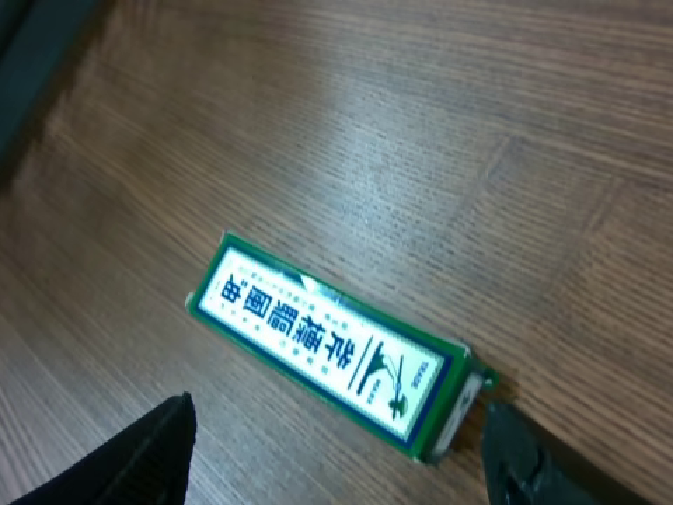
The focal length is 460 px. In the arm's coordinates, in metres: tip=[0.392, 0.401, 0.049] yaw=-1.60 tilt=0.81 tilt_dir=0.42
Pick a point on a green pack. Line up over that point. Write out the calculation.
Green pack: pixel (330, 344)
Spot straight below the gripper: (383, 411)
Error right in the image ~ -0.016 m
Error up in the image ~ 0.018 m
Image right, in the arm's axes = (cos(yaw), sin(yaw)) = (cos(-1.60), sin(-1.60)) = (-0.029, -1.000)
Image up, in the arm's axes = (-sin(yaw), cos(yaw)) = (1.000, -0.029)
Move = error right * image right + error up * image up = -0.016 * (-0.029, -1.000) + 0.018 * (1.000, -0.029) = (0.018, 0.015) m
Goal = tip + move = (0.392, 0.401) + (0.018, 0.015) = (0.410, 0.416) m
Length of the move = sqrt(0.018**2 + 0.015**2) = 0.023 m
Lined up before moving (within 0.02 m)? 0.023 >= 0.02, so no
